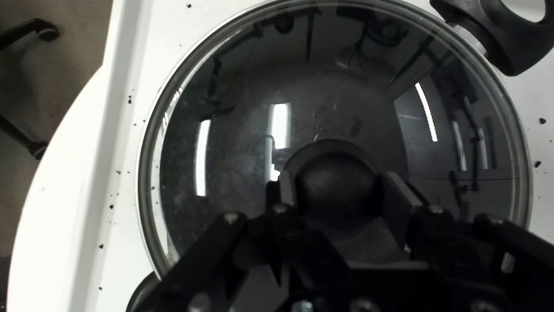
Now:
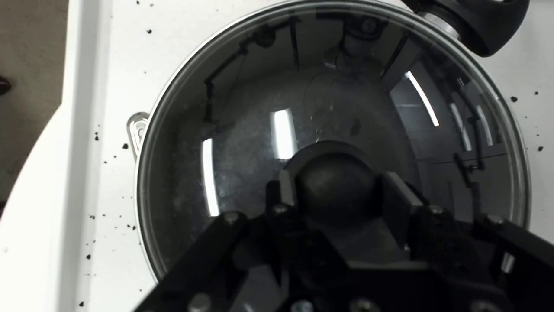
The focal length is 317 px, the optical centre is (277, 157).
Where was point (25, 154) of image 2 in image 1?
[67, 101]
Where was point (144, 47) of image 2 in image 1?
[182, 21]
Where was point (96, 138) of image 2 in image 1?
[129, 101]
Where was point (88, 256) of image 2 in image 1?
[112, 207]
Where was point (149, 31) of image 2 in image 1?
[188, 5]
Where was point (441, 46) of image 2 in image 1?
[464, 59]
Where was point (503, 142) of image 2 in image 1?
[508, 167]
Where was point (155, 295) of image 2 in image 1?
on the gripper
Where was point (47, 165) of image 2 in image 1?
[85, 120]
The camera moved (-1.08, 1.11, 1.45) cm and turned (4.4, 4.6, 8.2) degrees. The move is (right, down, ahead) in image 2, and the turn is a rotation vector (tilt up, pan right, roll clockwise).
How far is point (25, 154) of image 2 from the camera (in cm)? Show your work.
Match in image 1: (67, 101)
Lens distortion: small
Corrected for the turn = (67, 101) rotated by (-4.4, -4.6, -8.2) degrees = (25, 157)
Shift in y = 157 - 154 = 3 px, too small to triangulate
Depth by eye ≈ 112.1 cm
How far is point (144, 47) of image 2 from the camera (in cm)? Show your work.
Match in image 1: (182, 21)
Lens distortion: small
Corrected for the turn = (182, 21) rotated by (-4.4, -4.6, -8.2) degrees = (140, 62)
Shift in y = 62 - 47 = 15 px
Pixels from centre = 62 - 157 = -95 px
Depth = (focal length × move down - pixels from centre × move ahead) / shift = (317 × 1.11 - (-95) × 1.45) / 15 = (351.87 - (-137.75)) / 15 = 489.62 / 15 = 32.6 cm
